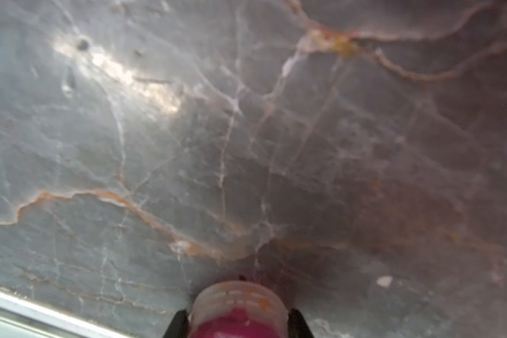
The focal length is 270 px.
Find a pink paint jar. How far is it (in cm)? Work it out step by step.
Pixel: (238, 334)
Opposite edges: (190, 329), (286, 329)
Span in the image = 286 − 190 = 96 px
Real span ≈ 3.1 cm
Distance = focal length × real span ÷ span in the image = 270 × 3.1 ÷ 96 = 8.7 cm
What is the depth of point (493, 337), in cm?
10.3
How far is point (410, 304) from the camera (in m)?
0.096
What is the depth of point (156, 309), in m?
0.105
